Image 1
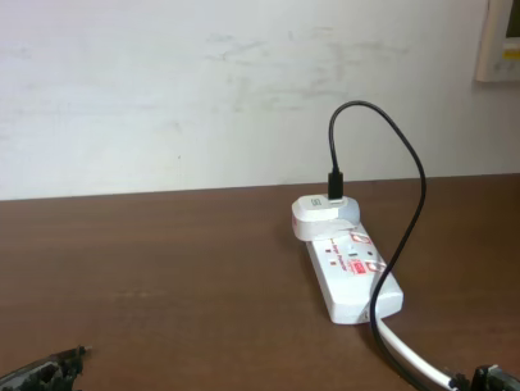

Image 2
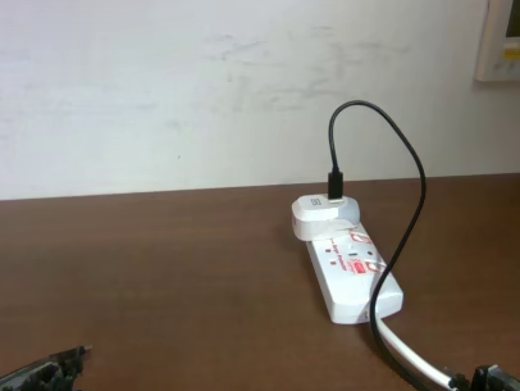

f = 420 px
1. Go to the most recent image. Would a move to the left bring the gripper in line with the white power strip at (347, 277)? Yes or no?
No.
